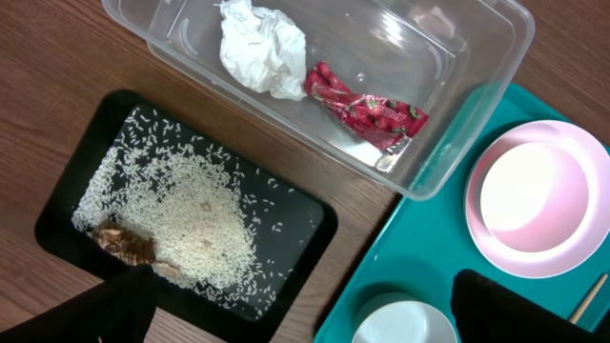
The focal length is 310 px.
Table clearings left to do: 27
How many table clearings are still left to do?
27 table clearings
Distance between the surface at 103,250 and the surface at 325,209 please
approx. 0.253 m
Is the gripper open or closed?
The gripper is open, with its two dark fingers far apart.
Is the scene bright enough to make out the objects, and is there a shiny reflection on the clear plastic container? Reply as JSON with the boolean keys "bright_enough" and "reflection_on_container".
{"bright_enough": true, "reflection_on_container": true}
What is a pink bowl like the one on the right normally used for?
It is normally used for holding or serving food.
I'd like to know the distance between the crumpled napkin @ 259,48 and the spot @ 125,242.
approx. 0.250 m
